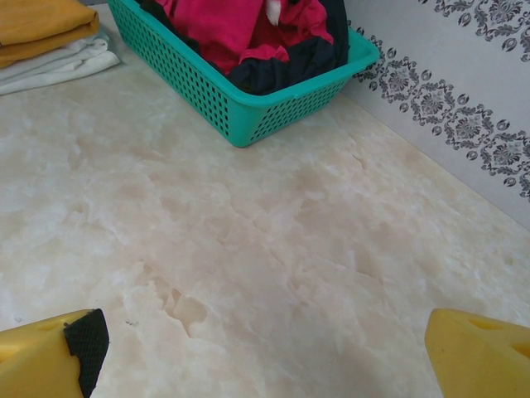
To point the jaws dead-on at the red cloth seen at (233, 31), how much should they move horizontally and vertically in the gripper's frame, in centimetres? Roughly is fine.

Move the gripper 4 centimetres left and 9 centimetres up.

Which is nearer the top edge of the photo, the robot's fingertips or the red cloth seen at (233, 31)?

The red cloth seen at (233, 31) is nearer the top of the photo than the robot's fingertips.

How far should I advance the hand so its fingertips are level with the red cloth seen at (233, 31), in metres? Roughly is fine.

0.40 metres from the fingertips.

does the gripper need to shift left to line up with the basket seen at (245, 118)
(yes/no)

yes

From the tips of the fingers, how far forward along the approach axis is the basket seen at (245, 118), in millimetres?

Around 292 millimetres forward.

